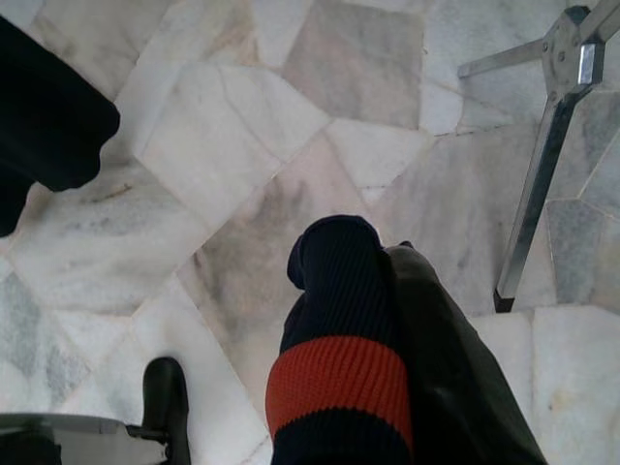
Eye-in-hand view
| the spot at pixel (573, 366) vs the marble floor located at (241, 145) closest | spot at pixel (573, 366) |
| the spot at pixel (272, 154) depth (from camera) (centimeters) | 72.6 |
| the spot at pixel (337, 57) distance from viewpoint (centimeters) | 76.0 |
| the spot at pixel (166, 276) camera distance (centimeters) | 68.8 |
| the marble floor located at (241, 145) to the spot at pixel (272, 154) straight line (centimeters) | 6.4 |
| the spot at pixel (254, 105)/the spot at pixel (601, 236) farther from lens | spot at pixel (254, 105) |
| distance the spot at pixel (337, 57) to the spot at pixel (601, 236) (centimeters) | 55.7 |
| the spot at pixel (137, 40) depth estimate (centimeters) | 83.7 |
